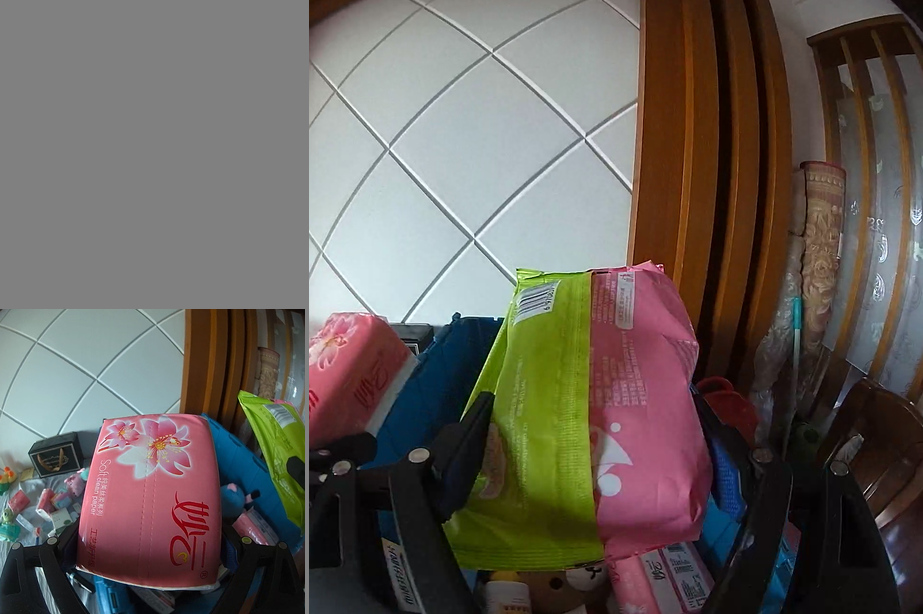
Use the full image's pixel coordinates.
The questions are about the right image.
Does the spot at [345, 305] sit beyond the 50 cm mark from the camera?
Yep
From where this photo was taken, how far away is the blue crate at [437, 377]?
Approximately 37.8 cm
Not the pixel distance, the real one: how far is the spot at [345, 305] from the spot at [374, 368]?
Approximately 91.8 cm
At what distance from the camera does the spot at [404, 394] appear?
Approximately 28.0 cm
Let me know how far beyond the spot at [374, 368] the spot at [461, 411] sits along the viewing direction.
Approximately 33.6 cm
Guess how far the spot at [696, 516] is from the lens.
Approximately 7.0 cm
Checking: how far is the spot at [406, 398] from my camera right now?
Approximately 28.3 cm
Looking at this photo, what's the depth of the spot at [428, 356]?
Approximately 36.2 cm
